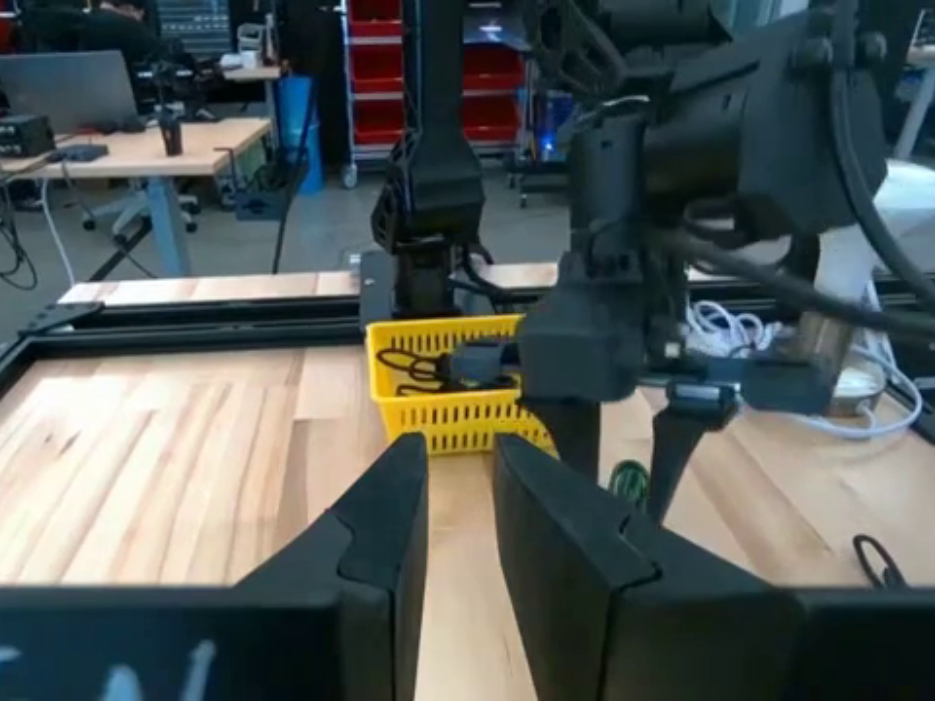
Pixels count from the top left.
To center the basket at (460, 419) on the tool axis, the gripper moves 2.5cm right and 12.8cm down.
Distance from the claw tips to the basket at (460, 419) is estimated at 31.4cm.
